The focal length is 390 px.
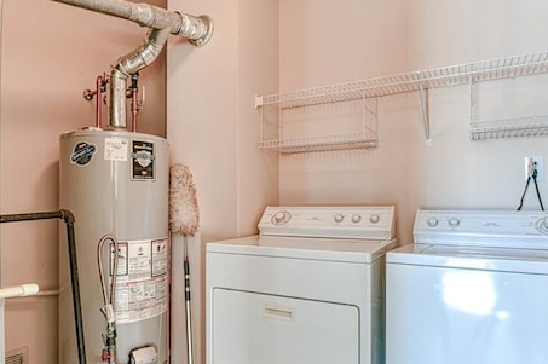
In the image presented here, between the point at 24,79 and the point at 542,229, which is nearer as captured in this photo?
the point at 542,229

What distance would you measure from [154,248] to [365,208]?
1150mm

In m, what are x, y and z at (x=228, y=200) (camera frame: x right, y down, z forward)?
(-0.27, 0.11, 2.23)

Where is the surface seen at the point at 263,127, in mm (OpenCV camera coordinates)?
(-76, -343, 2503)

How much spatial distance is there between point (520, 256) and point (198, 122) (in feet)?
5.71

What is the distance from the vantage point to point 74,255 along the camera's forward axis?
1634 mm

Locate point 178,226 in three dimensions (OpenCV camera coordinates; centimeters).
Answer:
(-57, 27, 223)

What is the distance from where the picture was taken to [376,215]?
208cm

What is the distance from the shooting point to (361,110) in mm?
2423

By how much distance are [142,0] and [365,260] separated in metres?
2.36

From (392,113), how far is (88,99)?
72.1 inches

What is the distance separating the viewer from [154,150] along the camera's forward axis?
2.01 m

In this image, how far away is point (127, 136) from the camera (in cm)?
189

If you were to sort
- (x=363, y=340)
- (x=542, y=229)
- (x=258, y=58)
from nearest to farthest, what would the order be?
(x=363, y=340), (x=542, y=229), (x=258, y=58)

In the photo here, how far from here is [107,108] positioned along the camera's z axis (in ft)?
7.48

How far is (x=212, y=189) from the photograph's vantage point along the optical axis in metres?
2.29

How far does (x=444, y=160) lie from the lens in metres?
2.20

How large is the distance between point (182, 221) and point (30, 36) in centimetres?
133

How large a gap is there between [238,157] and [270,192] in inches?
16.0

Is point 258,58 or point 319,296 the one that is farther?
point 258,58

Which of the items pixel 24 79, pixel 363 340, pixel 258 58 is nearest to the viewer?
pixel 363 340

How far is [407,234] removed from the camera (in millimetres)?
2257
